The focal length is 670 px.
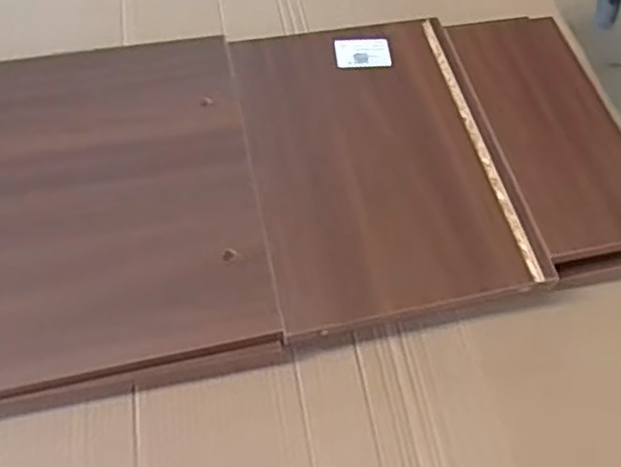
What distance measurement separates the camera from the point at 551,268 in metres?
0.602

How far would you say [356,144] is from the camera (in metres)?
0.660

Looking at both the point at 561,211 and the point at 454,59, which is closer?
the point at 561,211

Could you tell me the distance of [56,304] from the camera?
23.38 inches

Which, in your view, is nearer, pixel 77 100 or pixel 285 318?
pixel 285 318

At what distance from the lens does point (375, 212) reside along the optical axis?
0.627 meters

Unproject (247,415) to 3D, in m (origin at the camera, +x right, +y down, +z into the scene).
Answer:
(-0.051, 0.149, 0.589)

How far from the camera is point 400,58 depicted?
725 mm

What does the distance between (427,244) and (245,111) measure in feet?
0.770

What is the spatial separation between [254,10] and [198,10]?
71mm

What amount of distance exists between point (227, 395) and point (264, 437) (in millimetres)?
46

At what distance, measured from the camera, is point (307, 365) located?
60.7 cm

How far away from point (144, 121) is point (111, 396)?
27.2cm

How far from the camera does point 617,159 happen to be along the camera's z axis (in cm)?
65.9

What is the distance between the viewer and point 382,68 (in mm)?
719

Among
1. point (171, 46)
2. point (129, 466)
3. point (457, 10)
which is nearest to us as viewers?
point (129, 466)

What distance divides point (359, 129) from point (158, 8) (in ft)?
1.084

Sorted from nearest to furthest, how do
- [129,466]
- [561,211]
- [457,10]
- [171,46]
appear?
[129,466], [561,211], [171,46], [457,10]

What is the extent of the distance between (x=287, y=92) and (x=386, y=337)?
270mm

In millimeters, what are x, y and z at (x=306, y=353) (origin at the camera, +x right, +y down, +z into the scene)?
(-3, 102, 611)

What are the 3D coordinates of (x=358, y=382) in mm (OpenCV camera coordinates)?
(43, 126, 599)

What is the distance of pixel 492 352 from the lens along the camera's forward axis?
0.622 metres
